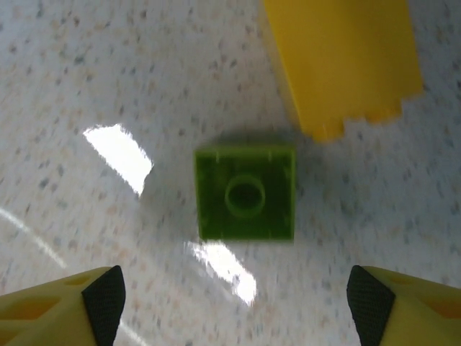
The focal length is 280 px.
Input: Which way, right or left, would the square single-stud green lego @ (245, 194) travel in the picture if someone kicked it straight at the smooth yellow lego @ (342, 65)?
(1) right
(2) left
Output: (1)
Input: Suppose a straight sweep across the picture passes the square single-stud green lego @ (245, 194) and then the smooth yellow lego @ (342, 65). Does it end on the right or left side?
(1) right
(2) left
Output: (1)
